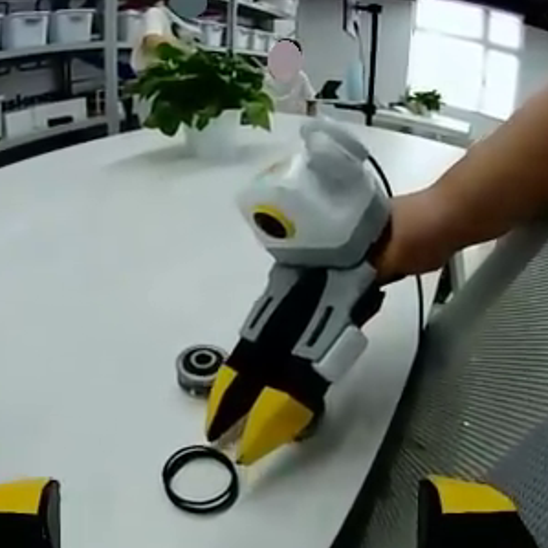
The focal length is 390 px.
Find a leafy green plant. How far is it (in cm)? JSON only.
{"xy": [191, 85], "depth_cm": 80.3}
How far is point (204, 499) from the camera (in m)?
0.216
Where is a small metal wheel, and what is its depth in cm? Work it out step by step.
Location: (198, 363)
Edges: (185, 391), (208, 345)
Span in pixels = sqrt((208 - 185)^2 + (391 - 345)^2) = 51 px
True span: about 4.0 cm
Depth = focal length * true span / span in pixels = 390 * 4.0 / 51 = 30.6 cm
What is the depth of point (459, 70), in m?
4.072
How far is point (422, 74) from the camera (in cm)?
435.2
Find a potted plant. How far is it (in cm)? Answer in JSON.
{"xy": [427, 99], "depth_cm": 352.0}
